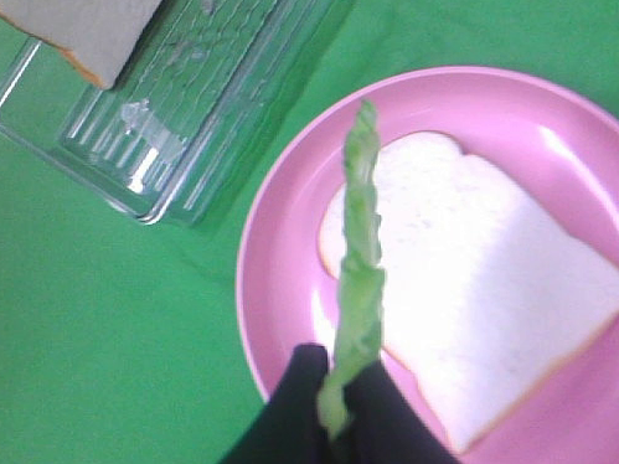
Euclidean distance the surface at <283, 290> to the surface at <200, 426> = 8.5 centimeters.
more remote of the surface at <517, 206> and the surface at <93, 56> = The surface at <93, 56>.
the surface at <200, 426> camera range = 33.0 centimeters.
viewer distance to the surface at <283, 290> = 31.7 centimeters.
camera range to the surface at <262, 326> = 30.6 centimeters.
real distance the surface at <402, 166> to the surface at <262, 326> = 10.4 centimeters.
